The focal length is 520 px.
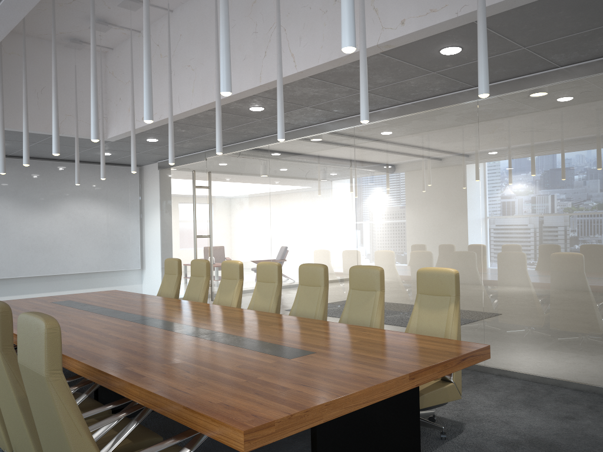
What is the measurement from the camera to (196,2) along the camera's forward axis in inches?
277

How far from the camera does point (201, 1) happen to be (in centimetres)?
694

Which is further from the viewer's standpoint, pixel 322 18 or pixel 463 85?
pixel 463 85

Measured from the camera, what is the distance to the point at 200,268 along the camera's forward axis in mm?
7727

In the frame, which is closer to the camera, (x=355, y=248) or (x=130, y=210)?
(x=355, y=248)

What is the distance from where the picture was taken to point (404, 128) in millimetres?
7215

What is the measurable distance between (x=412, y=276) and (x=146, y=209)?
307 inches

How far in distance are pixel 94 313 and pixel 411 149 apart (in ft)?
14.9

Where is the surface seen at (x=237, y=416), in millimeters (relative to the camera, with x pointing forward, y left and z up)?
(2494, 308, -913)

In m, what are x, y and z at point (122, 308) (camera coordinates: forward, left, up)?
(6.34, 2.17, -1.00)

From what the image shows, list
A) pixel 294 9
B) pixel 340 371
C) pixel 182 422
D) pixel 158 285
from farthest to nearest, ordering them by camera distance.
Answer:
pixel 158 285
pixel 294 9
pixel 340 371
pixel 182 422

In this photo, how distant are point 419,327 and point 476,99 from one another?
3.09 metres

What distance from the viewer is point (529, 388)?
18.8 ft

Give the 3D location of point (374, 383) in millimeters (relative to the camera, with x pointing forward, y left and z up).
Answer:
(2989, -420, -902)

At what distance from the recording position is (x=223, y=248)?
34.0ft

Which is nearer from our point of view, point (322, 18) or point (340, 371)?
point (340, 371)

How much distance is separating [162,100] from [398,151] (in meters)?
3.52

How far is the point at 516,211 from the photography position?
609 centimetres

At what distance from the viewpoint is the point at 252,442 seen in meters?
2.35

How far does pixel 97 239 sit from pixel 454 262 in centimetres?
851

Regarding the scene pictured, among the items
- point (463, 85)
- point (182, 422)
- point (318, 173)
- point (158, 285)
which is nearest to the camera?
point (182, 422)

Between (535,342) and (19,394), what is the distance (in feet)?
17.1

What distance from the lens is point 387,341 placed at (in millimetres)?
4124
